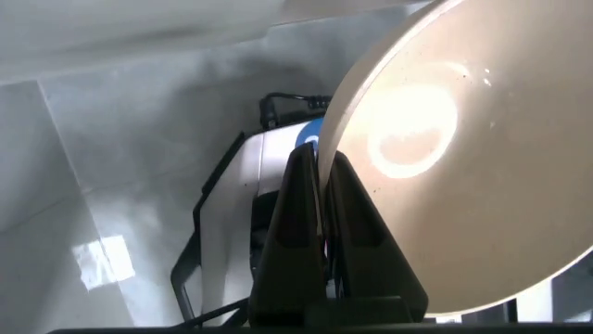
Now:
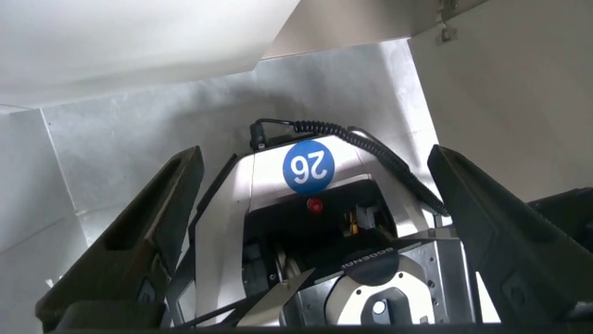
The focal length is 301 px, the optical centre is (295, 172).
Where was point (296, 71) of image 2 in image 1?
[310, 40]
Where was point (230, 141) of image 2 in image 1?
[238, 116]
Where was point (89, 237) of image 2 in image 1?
[95, 214]
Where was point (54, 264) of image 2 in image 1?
[59, 244]
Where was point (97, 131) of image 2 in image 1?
[99, 105]
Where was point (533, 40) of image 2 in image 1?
out of view
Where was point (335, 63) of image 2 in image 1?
[355, 30]
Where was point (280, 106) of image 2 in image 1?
[293, 78]
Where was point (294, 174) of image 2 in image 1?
hidden
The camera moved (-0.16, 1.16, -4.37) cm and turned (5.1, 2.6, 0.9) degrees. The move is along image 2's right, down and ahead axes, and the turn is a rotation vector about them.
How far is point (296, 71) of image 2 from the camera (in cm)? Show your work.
Match in image 1: (310, 40)
Lens distortion: small
Without the rotation = (310, 40) rotated by (-5.1, -2.6, -0.9) degrees = (294, 71)
Shift in x = 294 − 296 = -2 px, too small to triangulate
Estimated depth ≈ 72.6 cm
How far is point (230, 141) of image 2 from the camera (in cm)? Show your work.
Match in image 1: (238, 116)
Lens distortion: small
Without the rotation = (238, 116) rotated by (-5.1, -2.6, -0.9) degrees = (224, 144)
Shift in x = 224 − 230 = -6 px, too small to triangulate
Estimated depth ≈ 70.0 cm
